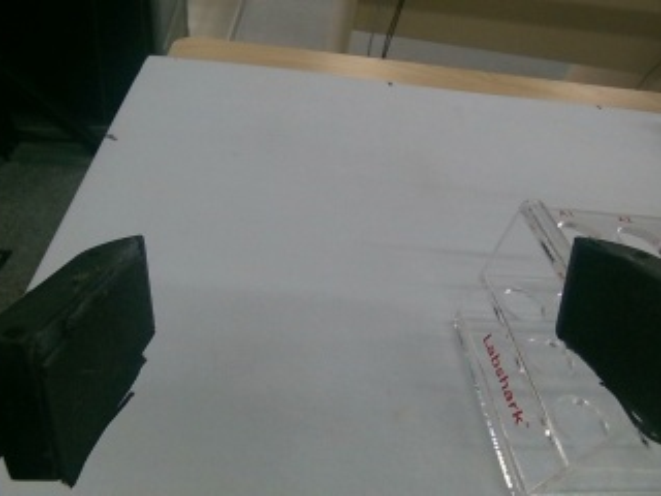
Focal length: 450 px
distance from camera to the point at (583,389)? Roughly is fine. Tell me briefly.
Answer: The range from the camera to the point at (583,389) is 19 centimeters.
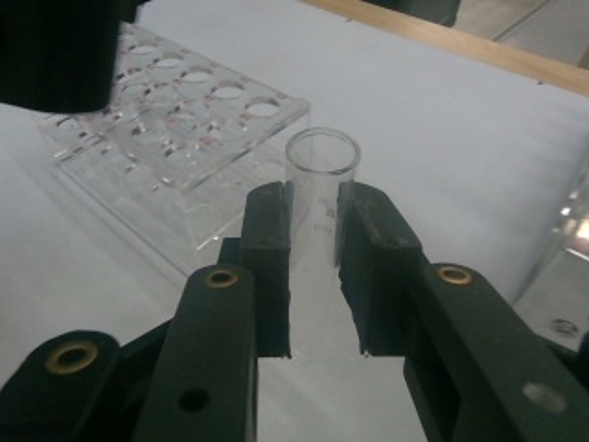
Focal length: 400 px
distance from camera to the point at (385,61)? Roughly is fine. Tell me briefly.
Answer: The range from the camera to the point at (385,61) is 37 centimeters.
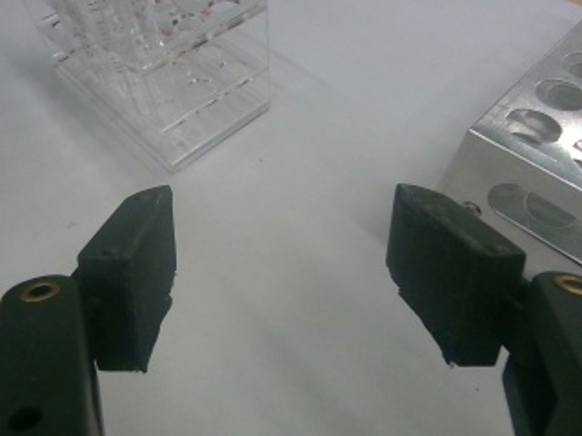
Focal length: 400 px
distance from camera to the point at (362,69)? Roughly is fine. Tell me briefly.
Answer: The range from the camera to the point at (362,69) is 28 centimeters.
